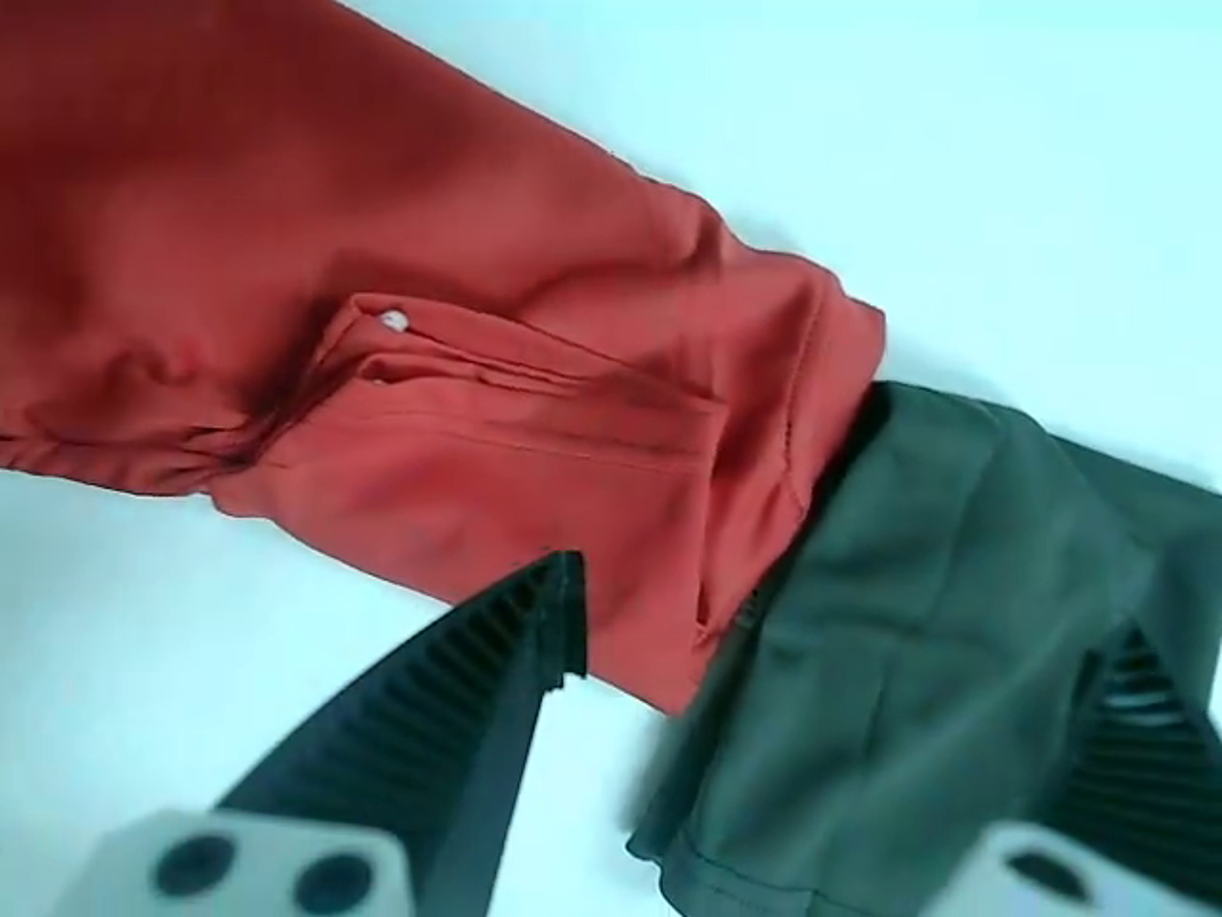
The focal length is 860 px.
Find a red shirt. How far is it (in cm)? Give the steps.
Position in the image: (319, 287)
Endpoints: (309, 541), (477, 84)
Apparent size = √((477 - 309)² + (541 - 84)²) = 487 px
Actual size ≈ 12.5 cm
Depth = focal length × actual size / apparent size = 860 × 12.5 / 487 = 22.1 cm
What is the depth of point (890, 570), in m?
0.241
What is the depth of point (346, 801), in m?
0.083
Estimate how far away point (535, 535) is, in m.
0.229
